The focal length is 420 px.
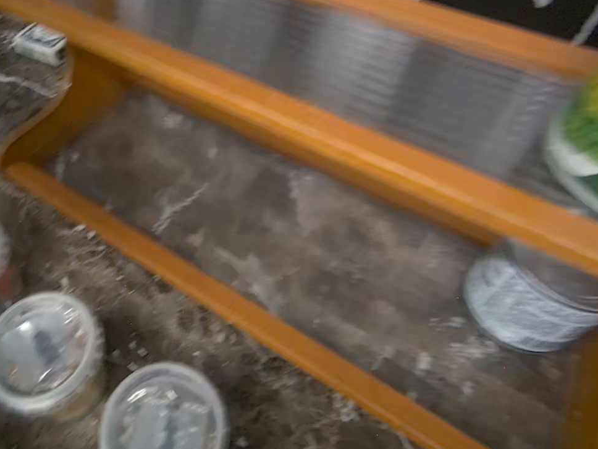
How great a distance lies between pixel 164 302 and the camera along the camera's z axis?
31.6 centimetres

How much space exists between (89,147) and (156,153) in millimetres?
72

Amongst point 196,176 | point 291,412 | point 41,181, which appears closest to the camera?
point 291,412

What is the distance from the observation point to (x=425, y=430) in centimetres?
27.5

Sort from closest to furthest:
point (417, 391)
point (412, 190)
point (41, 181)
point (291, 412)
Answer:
point (412, 190) < point (291, 412) < point (417, 391) < point (41, 181)

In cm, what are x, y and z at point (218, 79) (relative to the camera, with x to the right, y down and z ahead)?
(-4.5, -7.3, 22.7)

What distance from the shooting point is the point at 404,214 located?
405mm

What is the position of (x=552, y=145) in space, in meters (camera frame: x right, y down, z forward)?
(0.112, -0.033, 0.225)

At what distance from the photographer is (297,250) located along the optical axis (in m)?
0.365

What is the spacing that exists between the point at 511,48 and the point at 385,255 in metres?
0.162

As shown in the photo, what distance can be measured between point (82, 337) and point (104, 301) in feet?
0.271

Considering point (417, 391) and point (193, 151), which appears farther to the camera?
point (193, 151)

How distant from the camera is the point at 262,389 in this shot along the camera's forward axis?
0.957 ft

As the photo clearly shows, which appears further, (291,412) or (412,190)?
(291,412)

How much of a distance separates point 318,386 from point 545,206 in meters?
0.174

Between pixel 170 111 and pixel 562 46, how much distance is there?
0.331 m

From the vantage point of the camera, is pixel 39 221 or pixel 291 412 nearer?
pixel 291 412

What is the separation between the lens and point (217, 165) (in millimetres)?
409

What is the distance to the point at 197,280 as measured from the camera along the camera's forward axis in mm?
306

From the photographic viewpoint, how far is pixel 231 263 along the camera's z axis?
1.141ft

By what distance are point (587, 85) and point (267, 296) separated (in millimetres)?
219

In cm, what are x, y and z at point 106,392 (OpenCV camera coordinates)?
(-13.6, 11.2, 26.8)

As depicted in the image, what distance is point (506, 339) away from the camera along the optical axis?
32.2 cm
